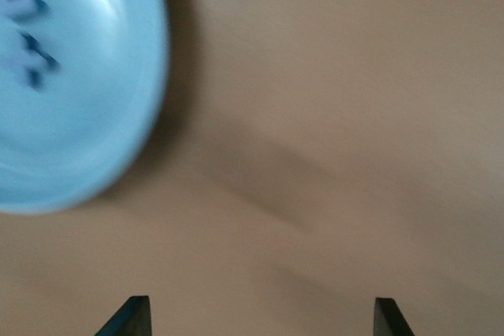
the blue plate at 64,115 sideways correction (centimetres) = left: 12.1
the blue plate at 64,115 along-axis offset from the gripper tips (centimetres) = 6.7
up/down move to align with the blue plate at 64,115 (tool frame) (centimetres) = up: 9.3
